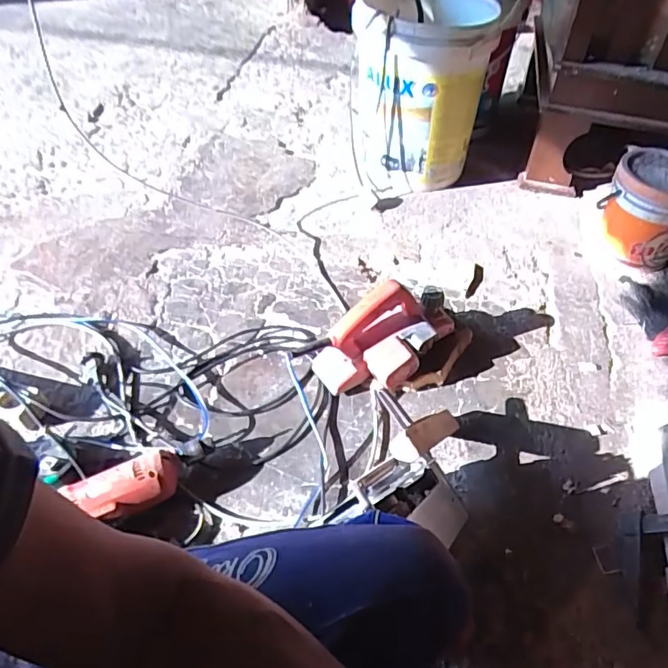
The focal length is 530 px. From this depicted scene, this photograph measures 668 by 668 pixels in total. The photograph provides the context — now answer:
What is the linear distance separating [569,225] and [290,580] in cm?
117.4

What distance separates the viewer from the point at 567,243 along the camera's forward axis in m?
1.214

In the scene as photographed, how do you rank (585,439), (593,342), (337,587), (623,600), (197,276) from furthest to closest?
(197,276), (593,342), (585,439), (623,600), (337,587)

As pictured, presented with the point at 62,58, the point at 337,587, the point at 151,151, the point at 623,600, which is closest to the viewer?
the point at 337,587

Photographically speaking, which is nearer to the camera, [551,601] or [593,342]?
[551,601]

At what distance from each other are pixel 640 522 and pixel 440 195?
0.921m

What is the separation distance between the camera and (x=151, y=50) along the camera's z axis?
1.763 meters

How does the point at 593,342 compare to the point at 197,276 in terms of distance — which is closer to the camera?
the point at 593,342

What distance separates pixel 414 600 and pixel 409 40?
1.081m

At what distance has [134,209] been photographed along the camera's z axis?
126.6 cm

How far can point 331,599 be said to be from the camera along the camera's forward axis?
376 mm

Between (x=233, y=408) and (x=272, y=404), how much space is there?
0.210 feet

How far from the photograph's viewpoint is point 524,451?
2.707ft

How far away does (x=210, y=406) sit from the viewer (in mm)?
891

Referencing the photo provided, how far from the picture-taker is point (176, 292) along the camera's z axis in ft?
3.578

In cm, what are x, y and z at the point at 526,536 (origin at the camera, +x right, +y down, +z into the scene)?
(27.9, 29.5, 71.5)

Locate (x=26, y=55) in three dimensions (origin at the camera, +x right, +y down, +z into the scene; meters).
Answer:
(-0.852, -0.773, 1.729)

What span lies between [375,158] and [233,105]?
1.669 feet

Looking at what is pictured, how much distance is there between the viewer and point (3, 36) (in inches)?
71.51

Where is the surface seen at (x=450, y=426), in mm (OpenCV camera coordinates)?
(183, 146, 804)

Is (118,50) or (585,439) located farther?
(118,50)

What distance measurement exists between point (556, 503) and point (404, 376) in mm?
311

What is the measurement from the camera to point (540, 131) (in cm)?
131.5
